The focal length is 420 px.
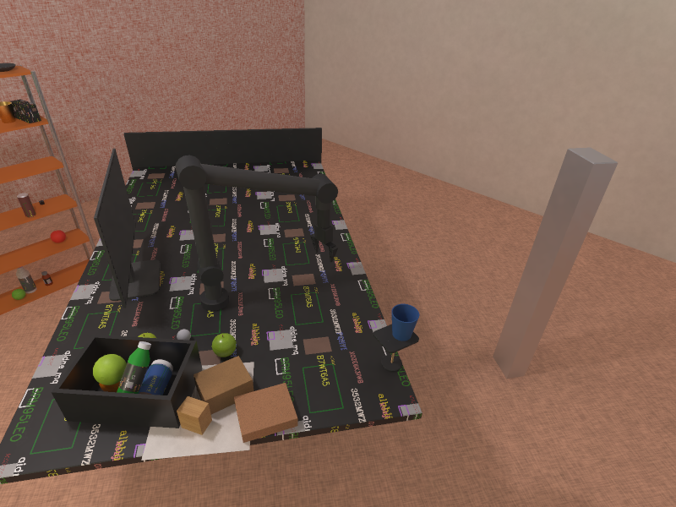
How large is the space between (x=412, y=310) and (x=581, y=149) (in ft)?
3.466

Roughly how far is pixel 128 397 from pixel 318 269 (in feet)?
2.791

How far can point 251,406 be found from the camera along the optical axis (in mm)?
1141

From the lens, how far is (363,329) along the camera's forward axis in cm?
144.6

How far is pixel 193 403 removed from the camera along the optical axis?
1098 mm

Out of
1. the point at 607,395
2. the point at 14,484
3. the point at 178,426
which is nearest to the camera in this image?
the point at 178,426

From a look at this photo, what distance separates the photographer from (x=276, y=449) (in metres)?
1.896

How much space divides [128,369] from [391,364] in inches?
29.18

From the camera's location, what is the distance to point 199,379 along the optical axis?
1.169 metres

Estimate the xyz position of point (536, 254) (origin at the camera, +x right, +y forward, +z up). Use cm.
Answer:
(91.0, 194.6, -0.6)

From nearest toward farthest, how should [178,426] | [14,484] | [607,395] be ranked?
[178,426] < [14,484] < [607,395]

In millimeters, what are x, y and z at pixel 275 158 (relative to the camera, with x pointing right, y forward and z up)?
(-380, 2591, 582)

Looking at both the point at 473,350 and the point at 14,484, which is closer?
the point at 14,484

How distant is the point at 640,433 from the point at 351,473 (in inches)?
55.71

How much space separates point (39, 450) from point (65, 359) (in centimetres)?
30.3

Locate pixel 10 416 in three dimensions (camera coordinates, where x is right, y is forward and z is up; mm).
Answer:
(-1532, 1981, -761)

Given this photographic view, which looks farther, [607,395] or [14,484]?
[607,395]

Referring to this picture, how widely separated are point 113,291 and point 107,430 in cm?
58.2

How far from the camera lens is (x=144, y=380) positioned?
1159 mm

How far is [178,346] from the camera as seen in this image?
1.214 m

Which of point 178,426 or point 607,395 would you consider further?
point 607,395

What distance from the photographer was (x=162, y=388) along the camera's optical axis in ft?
3.832

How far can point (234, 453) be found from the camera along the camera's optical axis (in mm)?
1875
